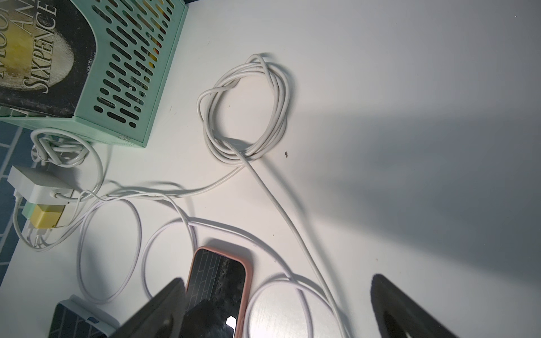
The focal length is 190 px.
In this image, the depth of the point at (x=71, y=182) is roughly 377 mm.
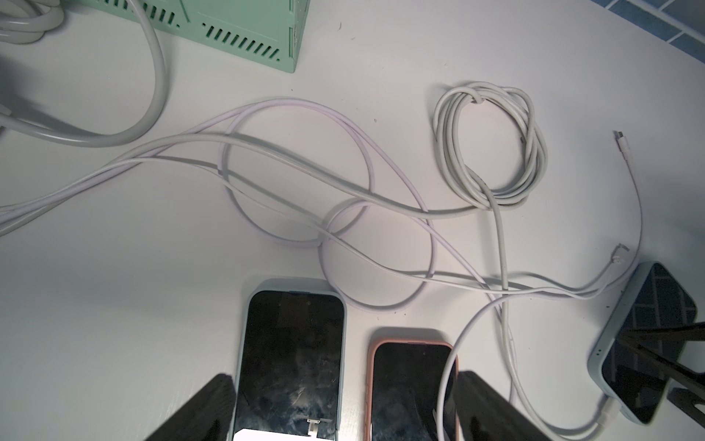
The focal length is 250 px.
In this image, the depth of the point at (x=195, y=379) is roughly 167 mm.
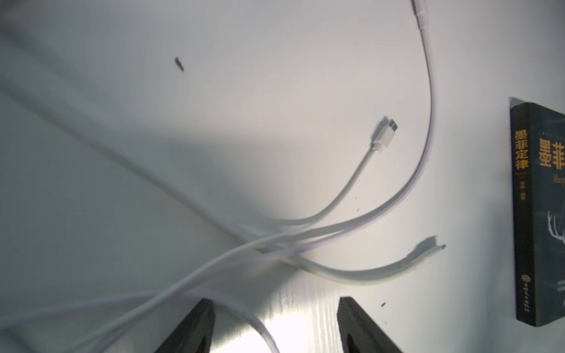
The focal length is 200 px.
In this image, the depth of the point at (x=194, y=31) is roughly 96 mm.
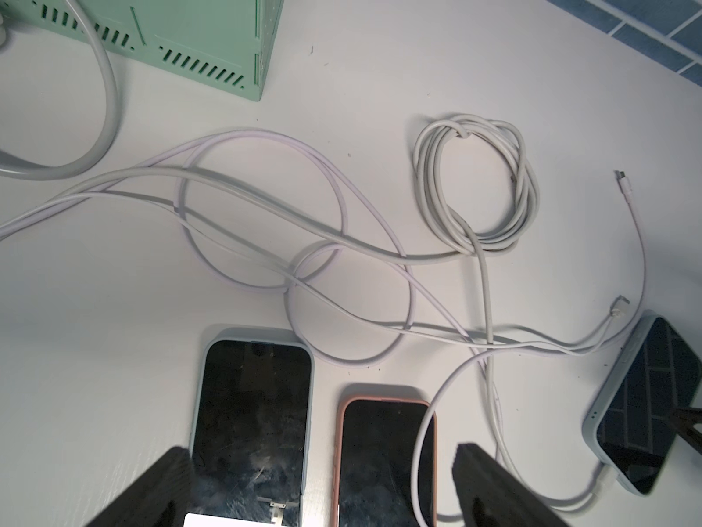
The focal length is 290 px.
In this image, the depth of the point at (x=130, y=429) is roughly 164 mm.
